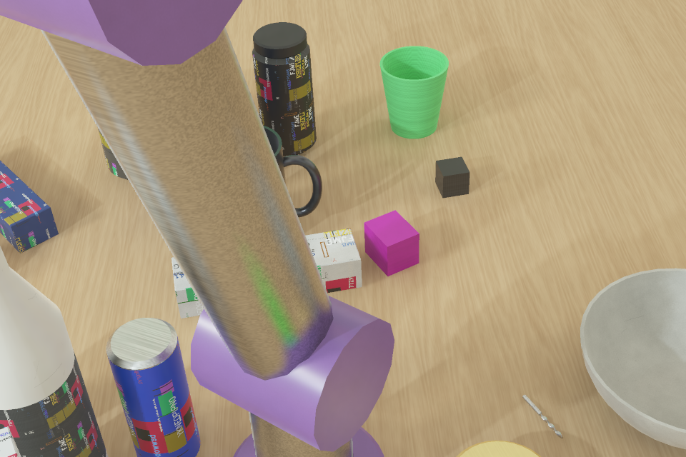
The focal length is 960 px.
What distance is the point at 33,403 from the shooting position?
2.128 ft

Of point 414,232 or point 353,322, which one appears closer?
point 353,322

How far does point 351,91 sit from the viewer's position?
1.219m

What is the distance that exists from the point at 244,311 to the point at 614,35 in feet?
3.038

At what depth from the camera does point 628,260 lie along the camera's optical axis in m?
0.954

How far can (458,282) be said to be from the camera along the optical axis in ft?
3.084

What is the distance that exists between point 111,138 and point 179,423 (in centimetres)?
36.9

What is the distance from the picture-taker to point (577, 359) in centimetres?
85.7

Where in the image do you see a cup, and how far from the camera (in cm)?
[414,96], 108.4 cm

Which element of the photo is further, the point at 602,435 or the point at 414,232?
the point at 414,232

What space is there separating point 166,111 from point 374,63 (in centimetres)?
88.2

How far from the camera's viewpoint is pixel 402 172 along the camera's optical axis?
108.3cm

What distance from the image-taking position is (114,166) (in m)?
1.081

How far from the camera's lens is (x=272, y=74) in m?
1.041

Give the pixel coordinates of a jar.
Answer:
(285, 84)

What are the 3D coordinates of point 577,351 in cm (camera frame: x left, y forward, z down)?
(-21.2, 86.4, 11.1)

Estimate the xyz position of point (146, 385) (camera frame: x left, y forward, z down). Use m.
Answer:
(0.145, 0.707, 0.116)

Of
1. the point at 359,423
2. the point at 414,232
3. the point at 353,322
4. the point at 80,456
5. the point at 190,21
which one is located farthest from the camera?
the point at 414,232

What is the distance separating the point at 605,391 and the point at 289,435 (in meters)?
0.263
